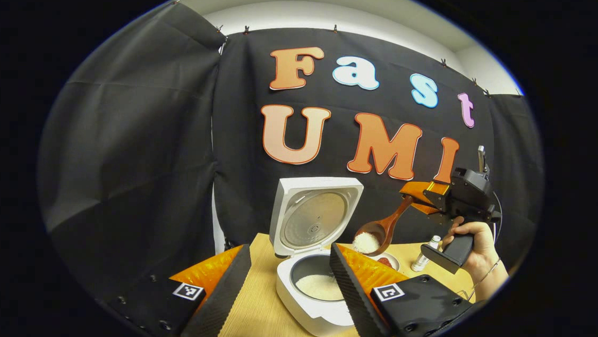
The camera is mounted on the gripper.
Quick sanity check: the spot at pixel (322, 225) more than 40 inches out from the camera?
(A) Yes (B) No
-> (B) No
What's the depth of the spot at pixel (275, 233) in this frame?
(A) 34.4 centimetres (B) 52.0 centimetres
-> (A) 34.4 centimetres
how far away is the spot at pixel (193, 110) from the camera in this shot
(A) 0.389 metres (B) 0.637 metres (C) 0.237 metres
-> (B) 0.637 metres
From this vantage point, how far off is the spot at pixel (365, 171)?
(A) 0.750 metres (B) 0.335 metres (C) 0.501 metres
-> (A) 0.750 metres
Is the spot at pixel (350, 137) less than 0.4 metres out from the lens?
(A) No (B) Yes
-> (A) No
